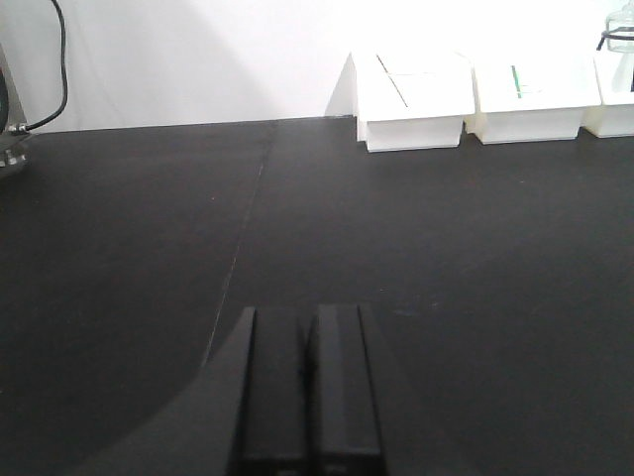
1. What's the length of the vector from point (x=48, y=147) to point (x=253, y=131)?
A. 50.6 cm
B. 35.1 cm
B
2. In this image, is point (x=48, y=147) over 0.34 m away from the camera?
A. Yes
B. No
A
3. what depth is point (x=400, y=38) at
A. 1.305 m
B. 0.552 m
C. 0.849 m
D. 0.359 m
C
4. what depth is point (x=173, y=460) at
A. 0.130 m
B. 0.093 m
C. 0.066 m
C
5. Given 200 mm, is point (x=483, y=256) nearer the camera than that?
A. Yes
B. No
B
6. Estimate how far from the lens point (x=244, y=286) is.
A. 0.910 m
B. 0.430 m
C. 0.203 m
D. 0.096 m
B
